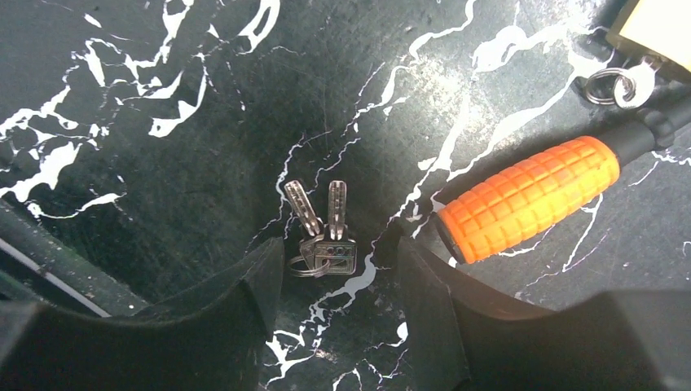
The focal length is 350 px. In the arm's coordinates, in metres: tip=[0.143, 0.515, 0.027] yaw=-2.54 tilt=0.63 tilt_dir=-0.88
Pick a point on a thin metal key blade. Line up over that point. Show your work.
Thin metal key blade: at (298, 199)
Where the gripper would land: (328, 239)
Error right in the image ~ -0.012 m
Error up in the image ~ 0.018 m
Image right, in the arm's axes = (cos(yaw), sin(yaw)) = (cos(-2.54), sin(-2.54)) = (-0.824, -0.566)
Image up, in the arm's axes = (-sin(yaw), cos(yaw)) = (0.566, -0.824)
Move = error right * image right + error up * image up = -0.012 * (-0.824, -0.566) + 0.018 * (0.566, -0.824) = (0.020, -0.008) m
New position = tip + move = (0.143, 0.515) + (0.020, -0.008) = (0.163, 0.507) m
Length of the move = sqrt(0.020**2 + (-0.008)**2) = 0.022 m
Lined up before moving (within 0.02 m)? 0.022 >= 0.02, so no
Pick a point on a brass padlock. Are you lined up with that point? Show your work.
Brass padlock: at (651, 28)
Where the gripper would land: (328, 239)
Error right in the image ~ 0.110 m
Error up in the image ~ 0.081 m
Image right, in the arm's axes = (cos(yaw), sin(yaw)) = (cos(-2.54), sin(-2.54)) = (-0.824, -0.566)
Image up, in the arm's axes = (-sin(yaw), cos(yaw)) = (0.566, -0.824)
Move = error right * image right + error up * image up = 0.110 * (-0.824, -0.566) + 0.081 * (0.566, -0.824) = (-0.045, -0.129) m
New position = tip + move = (0.143, 0.515) + (-0.045, -0.129) = (0.098, 0.386) m
Length of the move = sqrt((-0.045)**2 + (-0.129)**2) = 0.137 m
Lined up (within 0.02 m)? 0.137 >= 0.02, so no
